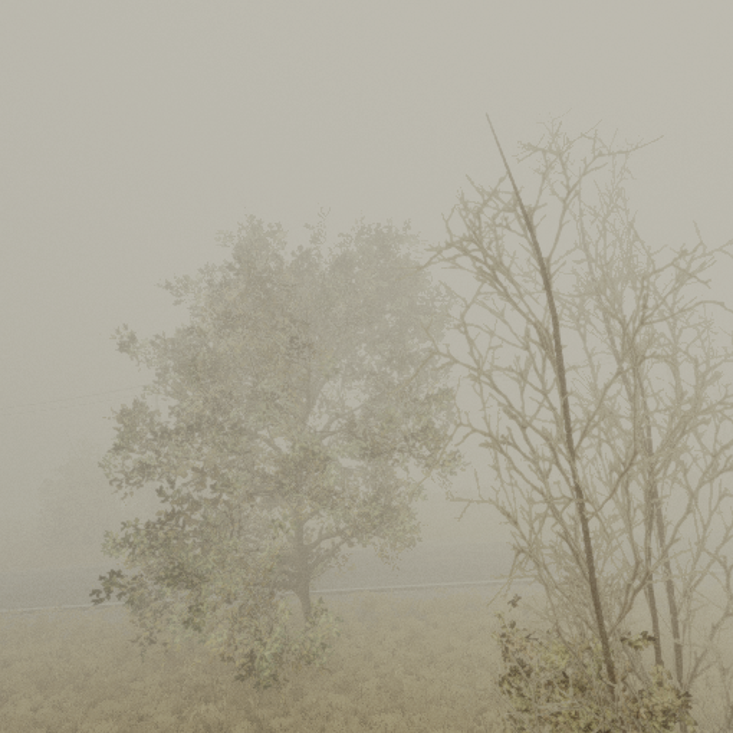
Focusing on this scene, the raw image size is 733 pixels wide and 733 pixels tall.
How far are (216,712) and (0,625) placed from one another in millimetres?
13113

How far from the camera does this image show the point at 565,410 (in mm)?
4555

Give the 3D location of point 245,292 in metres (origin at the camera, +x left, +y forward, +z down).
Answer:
(3.19, 12.24, -1.97)

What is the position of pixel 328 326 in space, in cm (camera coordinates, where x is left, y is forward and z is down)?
(125, 1548, -134)

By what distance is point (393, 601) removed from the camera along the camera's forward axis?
750 inches

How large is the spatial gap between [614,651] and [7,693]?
17.0 m

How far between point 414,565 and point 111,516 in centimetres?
2270

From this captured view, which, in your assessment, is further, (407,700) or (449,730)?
(407,700)

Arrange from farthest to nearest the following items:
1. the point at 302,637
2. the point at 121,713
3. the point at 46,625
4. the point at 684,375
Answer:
the point at 684,375, the point at 46,625, the point at 121,713, the point at 302,637

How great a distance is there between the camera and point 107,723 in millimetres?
11320

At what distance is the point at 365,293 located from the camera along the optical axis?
45.2 feet

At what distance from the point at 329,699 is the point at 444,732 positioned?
3.11 meters

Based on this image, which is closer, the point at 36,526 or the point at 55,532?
the point at 55,532

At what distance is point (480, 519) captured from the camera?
34.5 meters

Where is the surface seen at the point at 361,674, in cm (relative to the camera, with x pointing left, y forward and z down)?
(12, 1327, 891)

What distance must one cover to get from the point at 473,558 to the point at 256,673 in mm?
15339

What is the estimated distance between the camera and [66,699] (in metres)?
13.3

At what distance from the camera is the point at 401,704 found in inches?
475

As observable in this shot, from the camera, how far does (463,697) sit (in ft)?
38.6

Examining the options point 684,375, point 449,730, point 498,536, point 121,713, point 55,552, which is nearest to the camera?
point 449,730

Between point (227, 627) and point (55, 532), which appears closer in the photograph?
point (227, 627)
